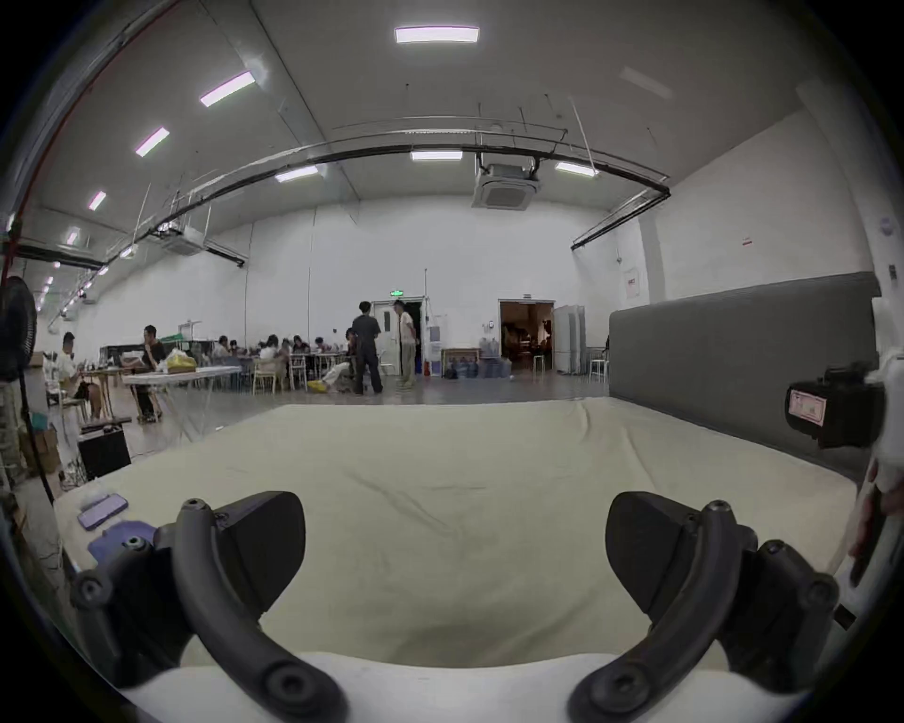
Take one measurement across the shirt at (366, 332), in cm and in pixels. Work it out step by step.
Real size ≈ 67.9 cm
Opposite edges: (362, 314), (371, 352)
Size in pixels = √((371 - 362)² + (352 - 314)²) = 39 px
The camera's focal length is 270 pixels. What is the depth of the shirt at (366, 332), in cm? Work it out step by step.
Distance from the camera = focal length × real size / size in pixels = 270 × 67.9 / 39 = 470.1 cm
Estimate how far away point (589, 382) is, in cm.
520.2
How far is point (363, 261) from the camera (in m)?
6.917
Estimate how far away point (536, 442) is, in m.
0.814
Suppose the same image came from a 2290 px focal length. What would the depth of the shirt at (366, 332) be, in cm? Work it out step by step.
Distance from the camera = focal length × real size / size in pixels = 2290 × 67.9 / 39 = 3986.9 cm
